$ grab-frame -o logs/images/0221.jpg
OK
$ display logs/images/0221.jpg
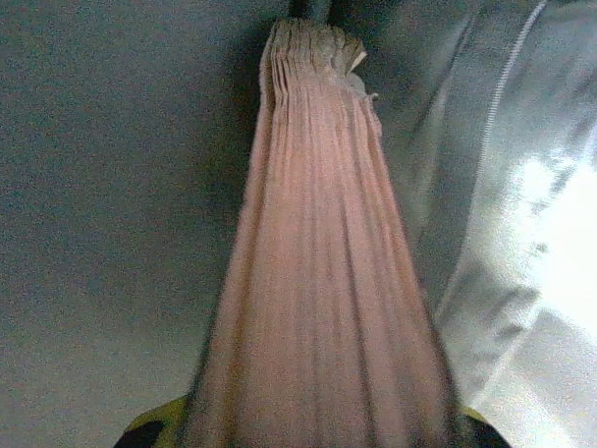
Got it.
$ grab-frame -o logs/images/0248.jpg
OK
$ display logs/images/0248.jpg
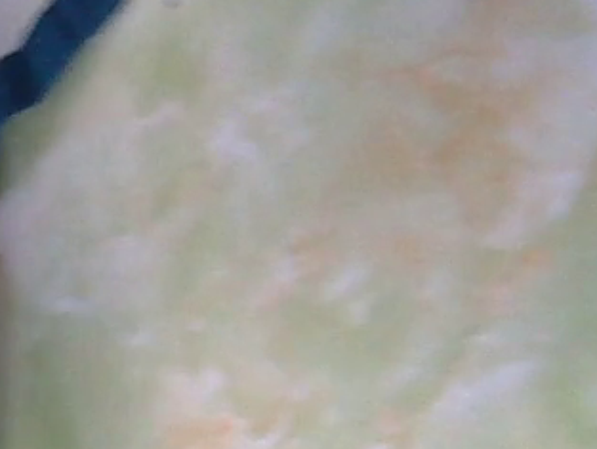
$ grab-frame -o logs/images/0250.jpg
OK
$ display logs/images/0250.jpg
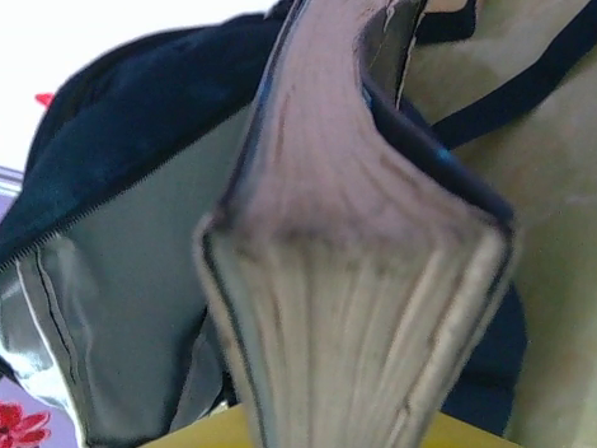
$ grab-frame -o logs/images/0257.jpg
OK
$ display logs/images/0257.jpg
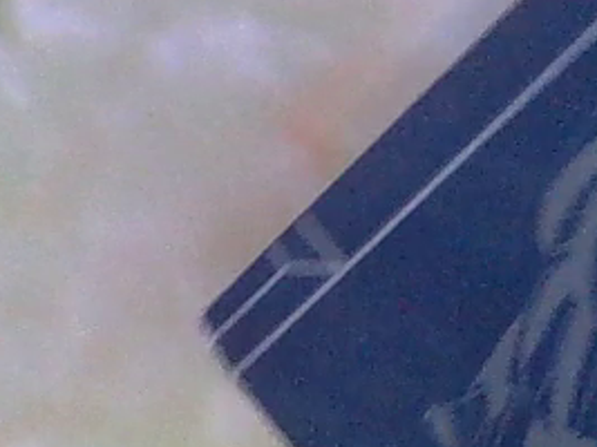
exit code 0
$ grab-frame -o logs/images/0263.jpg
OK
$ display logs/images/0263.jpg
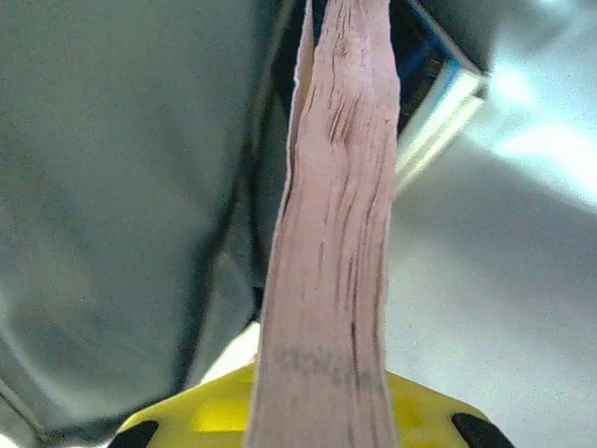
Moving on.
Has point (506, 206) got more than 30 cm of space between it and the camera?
No.
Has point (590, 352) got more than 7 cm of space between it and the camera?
Yes.
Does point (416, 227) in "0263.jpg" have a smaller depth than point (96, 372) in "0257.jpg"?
No.
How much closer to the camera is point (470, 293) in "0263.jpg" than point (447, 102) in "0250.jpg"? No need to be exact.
14 cm.
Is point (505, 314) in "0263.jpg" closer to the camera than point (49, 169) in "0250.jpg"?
Yes.
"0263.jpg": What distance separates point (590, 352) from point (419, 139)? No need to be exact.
13 cm.
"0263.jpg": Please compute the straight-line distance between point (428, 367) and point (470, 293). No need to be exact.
6 cm.
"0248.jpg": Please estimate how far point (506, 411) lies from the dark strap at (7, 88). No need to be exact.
19 cm.
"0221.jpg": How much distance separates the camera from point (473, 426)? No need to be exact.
6 cm.
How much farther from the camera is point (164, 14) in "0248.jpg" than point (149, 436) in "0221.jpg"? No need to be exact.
16 cm.
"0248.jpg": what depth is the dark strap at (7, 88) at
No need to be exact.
24 cm.
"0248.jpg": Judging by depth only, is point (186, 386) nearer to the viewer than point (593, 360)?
No.
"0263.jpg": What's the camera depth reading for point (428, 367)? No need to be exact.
24 cm.
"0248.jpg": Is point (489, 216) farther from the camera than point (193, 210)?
No.
